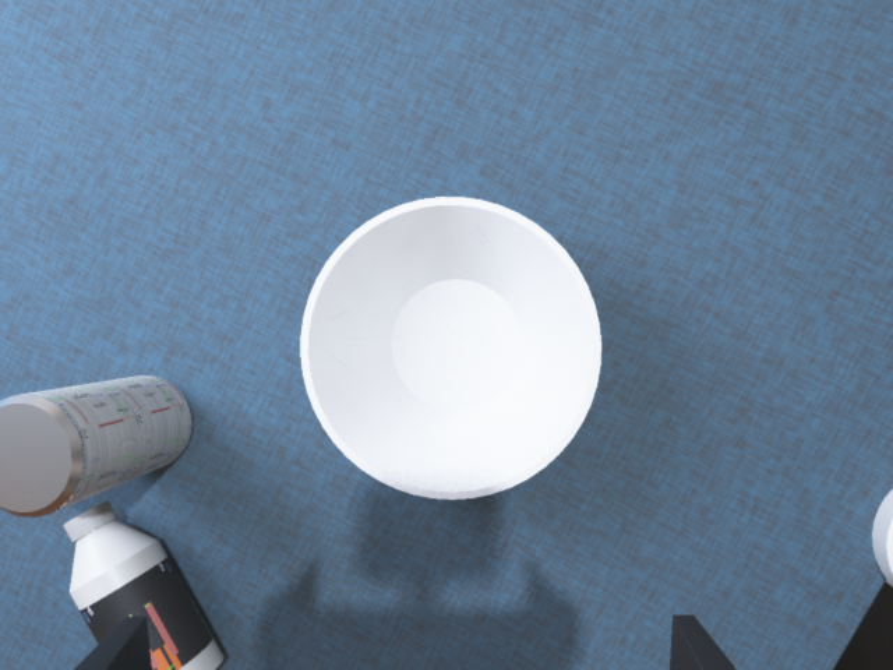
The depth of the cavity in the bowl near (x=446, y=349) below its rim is 5 centimetres.
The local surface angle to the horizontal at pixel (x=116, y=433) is 90°.
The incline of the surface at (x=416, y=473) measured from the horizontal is 52°.
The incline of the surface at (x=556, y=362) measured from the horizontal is 51°.
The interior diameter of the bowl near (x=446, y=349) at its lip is 17 centimetres.
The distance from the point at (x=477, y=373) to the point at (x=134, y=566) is 25 centimetres.
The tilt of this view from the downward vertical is 7°.
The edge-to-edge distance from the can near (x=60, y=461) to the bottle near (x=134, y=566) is 2 centimetres.
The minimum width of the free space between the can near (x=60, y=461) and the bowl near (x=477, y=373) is 10 centimetres.
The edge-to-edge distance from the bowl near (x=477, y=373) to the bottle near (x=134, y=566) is 15 centimetres.
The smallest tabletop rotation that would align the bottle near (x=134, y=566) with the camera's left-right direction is 59°.
